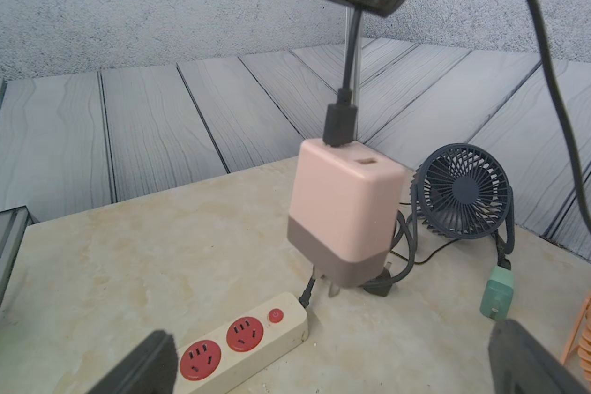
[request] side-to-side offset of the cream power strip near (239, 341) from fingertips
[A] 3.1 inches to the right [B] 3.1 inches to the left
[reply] [B] 3.1 inches to the left
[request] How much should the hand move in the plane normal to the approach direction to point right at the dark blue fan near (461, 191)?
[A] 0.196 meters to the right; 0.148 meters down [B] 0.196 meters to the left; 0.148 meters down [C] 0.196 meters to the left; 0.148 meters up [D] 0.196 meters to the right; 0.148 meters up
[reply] [A] 0.196 meters to the right; 0.148 meters down
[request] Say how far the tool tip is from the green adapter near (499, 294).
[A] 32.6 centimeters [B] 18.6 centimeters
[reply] [A] 32.6 centimeters
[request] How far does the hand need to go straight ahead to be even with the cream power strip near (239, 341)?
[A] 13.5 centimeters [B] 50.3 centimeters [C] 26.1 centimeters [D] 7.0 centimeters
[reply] [A] 13.5 centimeters
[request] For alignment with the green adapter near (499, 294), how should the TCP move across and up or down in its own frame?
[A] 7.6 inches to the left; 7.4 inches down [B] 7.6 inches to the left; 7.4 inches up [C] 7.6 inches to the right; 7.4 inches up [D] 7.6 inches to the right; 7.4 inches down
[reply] [D] 7.6 inches to the right; 7.4 inches down
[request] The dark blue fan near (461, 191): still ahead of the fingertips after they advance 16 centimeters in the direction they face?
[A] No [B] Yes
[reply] [B] Yes
